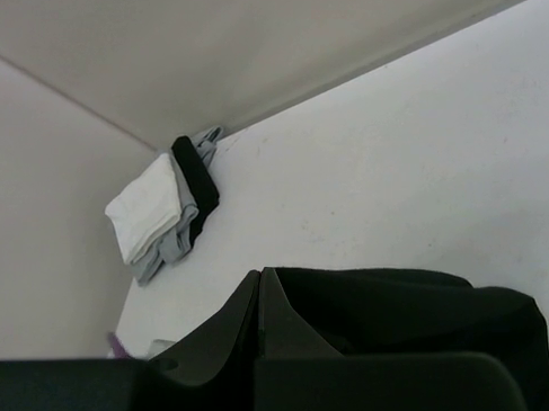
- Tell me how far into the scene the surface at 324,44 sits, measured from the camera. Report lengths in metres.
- Roughly 0.61 metres
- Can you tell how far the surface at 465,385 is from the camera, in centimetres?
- Roughly 3 centimetres
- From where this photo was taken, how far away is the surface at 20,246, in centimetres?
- Roughly 77 centimetres
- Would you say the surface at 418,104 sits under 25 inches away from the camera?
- Yes
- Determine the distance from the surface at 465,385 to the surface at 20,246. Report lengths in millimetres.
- Roughly 865 millimetres
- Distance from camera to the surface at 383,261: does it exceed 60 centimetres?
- No
